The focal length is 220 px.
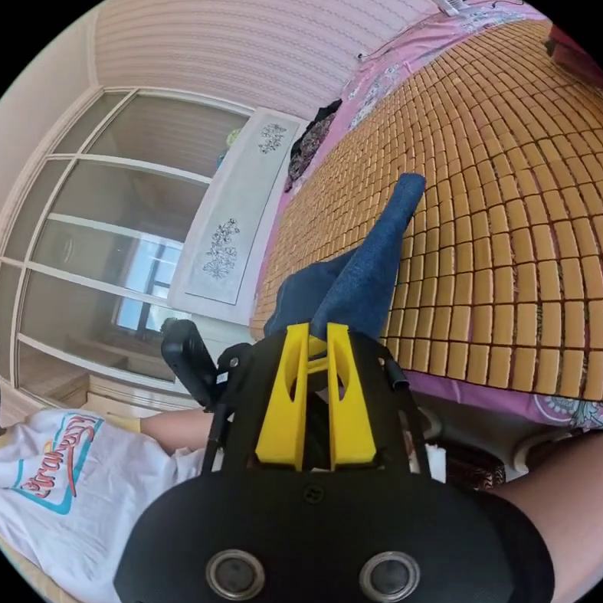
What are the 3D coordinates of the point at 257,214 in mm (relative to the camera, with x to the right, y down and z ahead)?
(-332, -643, 1531)

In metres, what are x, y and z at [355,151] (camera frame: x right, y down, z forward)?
(0.170, -0.509, 0.621)

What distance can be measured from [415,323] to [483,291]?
98mm

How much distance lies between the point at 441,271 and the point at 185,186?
1922mm

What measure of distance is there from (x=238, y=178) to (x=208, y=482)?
6.047ft

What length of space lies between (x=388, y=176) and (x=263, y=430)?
0.522 metres

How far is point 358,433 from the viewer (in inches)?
2.32

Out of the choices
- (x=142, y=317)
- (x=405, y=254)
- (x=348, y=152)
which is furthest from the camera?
(x=142, y=317)

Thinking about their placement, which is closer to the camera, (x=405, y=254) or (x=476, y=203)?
(x=476, y=203)

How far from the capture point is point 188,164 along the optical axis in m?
1.556

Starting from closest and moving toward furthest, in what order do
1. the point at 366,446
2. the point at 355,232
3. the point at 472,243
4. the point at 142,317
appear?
the point at 366,446
the point at 472,243
the point at 355,232
the point at 142,317

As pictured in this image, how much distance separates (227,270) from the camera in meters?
1.441

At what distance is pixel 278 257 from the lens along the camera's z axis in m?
1.136

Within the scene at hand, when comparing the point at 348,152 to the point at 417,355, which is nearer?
the point at 417,355

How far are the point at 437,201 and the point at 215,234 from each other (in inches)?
57.19

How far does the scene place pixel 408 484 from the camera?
0.124 feet

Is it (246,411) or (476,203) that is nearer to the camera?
(246,411)

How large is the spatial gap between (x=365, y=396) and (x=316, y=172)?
1146 mm

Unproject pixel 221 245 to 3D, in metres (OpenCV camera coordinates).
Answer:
(-0.562, -0.396, 1.440)

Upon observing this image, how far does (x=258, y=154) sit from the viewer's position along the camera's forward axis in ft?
5.143

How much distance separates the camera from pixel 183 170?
1528 mm

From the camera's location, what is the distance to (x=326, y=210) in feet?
2.279

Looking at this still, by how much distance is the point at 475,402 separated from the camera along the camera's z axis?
0.169 meters
